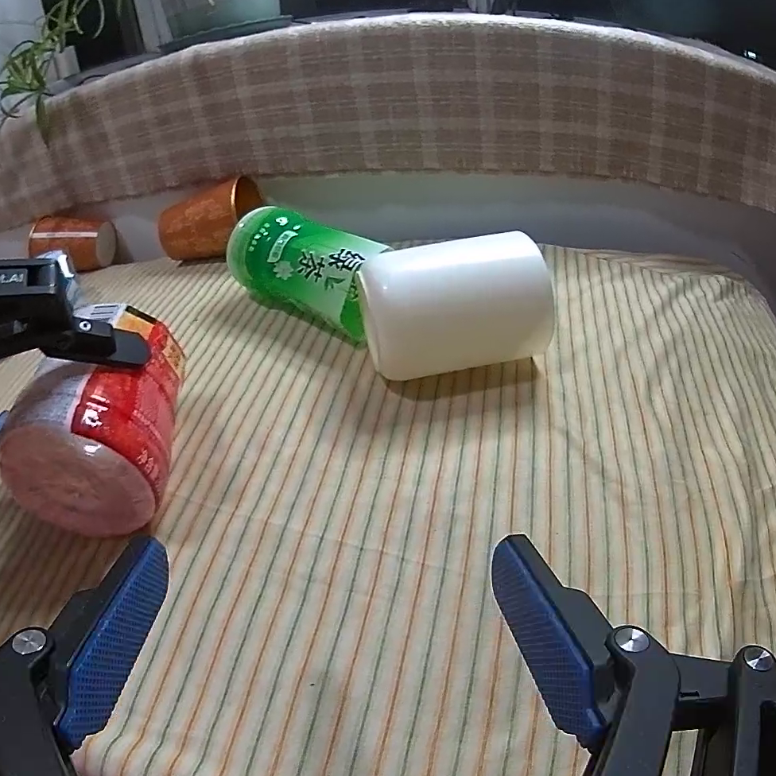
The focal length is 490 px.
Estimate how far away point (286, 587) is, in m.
0.198
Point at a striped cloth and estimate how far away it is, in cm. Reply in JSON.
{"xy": [328, 715], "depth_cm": 15.7}
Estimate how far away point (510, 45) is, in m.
0.269
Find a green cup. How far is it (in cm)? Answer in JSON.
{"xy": [289, 259], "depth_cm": 29.9}
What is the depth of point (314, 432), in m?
0.259
